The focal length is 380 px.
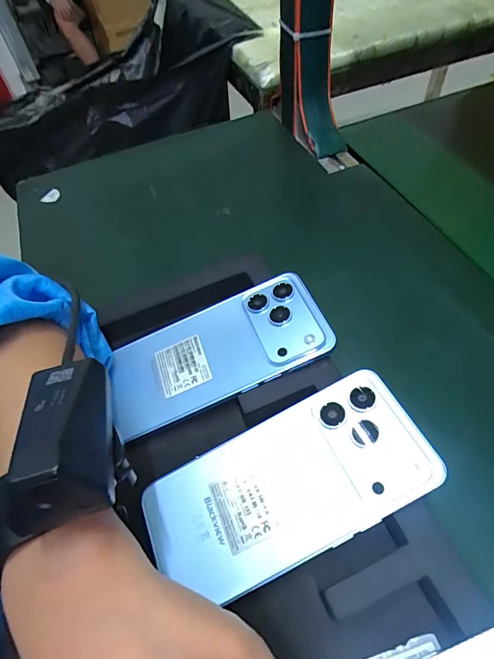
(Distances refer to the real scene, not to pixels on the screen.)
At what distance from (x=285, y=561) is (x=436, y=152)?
0.788 metres

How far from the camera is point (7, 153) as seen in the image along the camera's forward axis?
24.61 inches

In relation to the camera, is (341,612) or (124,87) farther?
(124,87)

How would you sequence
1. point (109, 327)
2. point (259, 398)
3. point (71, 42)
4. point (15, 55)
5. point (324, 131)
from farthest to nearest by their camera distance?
point (15, 55)
point (71, 42)
point (324, 131)
point (109, 327)
point (259, 398)

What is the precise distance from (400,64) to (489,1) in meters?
0.161

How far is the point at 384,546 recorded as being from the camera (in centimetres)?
19.6

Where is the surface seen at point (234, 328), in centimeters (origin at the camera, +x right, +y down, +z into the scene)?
(-0.9, -0.1, 28.3)

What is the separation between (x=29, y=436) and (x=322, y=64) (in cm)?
47.8

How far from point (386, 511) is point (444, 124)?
2.334 ft

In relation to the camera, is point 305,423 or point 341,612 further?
point 305,423

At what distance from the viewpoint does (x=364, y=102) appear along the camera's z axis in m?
0.632

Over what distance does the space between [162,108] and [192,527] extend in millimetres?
621

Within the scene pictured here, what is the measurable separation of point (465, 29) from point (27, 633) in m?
0.838

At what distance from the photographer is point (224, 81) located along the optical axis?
0.635 m

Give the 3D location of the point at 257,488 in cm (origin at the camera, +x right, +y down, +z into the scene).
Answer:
(0.6, 9.1, 22.0)

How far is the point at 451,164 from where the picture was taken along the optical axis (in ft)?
2.513

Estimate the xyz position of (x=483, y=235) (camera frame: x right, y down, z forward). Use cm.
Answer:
(56.2, -22.3, 91.3)

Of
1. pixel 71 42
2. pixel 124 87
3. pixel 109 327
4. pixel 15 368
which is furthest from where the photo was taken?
pixel 71 42

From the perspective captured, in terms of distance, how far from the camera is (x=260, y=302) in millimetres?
286

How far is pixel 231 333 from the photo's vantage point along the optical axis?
283 millimetres

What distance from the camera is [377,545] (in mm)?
196

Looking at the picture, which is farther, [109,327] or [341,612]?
[109,327]

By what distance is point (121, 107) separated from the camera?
591mm
